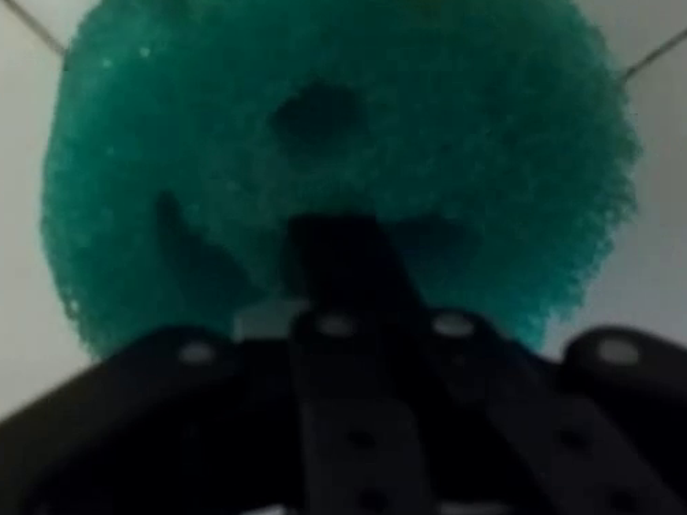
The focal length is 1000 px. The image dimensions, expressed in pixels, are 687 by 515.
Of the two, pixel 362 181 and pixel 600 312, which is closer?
pixel 362 181

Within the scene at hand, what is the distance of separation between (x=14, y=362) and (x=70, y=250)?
7.6 cm

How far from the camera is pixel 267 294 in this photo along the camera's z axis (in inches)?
6.61

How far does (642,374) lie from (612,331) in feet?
0.033

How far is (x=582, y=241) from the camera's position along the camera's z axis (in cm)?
17.1

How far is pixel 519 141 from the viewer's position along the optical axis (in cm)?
16.0

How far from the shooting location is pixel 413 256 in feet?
0.556

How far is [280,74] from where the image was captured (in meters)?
0.149

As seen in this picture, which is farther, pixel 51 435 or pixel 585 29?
pixel 585 29

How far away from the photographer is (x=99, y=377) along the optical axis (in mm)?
114

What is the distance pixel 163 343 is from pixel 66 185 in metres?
0.046

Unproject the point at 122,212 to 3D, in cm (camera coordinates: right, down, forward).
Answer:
(-3.5, -0.7, 15.5)

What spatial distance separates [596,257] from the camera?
0.175 metres

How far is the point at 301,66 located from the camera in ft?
0.487

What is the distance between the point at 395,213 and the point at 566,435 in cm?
6.6

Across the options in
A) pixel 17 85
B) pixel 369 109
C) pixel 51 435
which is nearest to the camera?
pixel 51 435

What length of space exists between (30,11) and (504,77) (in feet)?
0.282

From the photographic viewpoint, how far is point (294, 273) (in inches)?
6.41

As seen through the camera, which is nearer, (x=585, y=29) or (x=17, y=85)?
(x=585, y=29)

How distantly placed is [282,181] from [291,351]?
0.134 feet

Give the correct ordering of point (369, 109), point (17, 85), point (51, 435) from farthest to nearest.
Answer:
point (17, 85), point (369, 109), point (51, 435)

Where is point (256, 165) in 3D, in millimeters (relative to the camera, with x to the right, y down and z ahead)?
(-14, -14, 156)

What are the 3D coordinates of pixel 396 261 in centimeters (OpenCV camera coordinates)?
(0.8, 0.0, 15.5)
